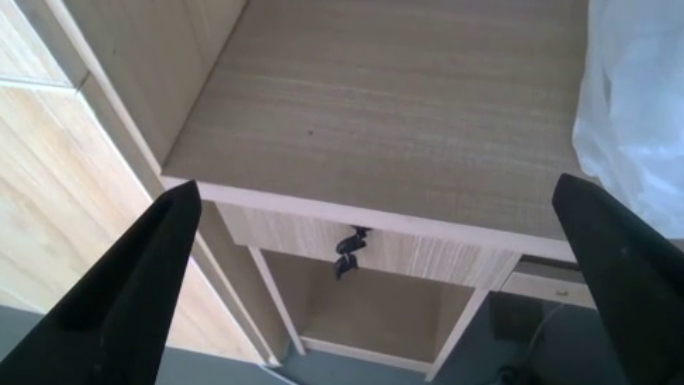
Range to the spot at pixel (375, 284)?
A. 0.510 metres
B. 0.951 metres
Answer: B. 0.951 metres
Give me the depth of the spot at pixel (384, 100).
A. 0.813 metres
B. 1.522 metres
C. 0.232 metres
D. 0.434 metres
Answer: D. 0.434 metres
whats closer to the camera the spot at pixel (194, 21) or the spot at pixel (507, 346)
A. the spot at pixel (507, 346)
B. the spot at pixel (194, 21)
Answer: B. the spot at pixel (194, 21)
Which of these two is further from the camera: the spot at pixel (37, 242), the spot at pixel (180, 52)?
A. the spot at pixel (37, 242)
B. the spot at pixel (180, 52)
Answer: A. the spot at pixel (37, 242)
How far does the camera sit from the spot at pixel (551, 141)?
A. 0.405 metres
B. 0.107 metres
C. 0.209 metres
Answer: A. 0.405 metres
